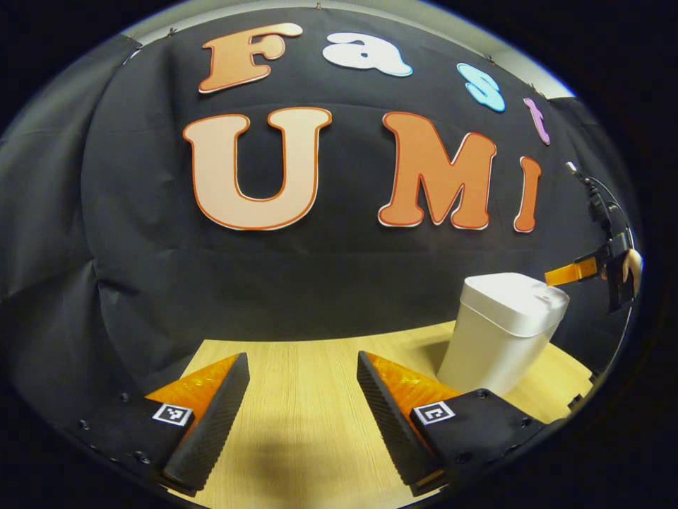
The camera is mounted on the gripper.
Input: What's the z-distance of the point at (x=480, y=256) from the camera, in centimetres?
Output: Approximately 61.9 centimetres.
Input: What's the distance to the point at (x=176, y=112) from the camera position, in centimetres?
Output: Approximately 32.6 centimetres.
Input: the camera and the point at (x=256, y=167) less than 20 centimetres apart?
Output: No.
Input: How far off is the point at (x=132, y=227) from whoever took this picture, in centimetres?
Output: Approximately 35.3 centimetres.
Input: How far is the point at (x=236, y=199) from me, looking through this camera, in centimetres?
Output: Approximately 44.2 centimetres.
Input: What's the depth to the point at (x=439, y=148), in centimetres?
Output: Approximately 47.5 centimetres.
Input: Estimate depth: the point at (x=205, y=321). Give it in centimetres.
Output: Approximately 52.9 centimetres.
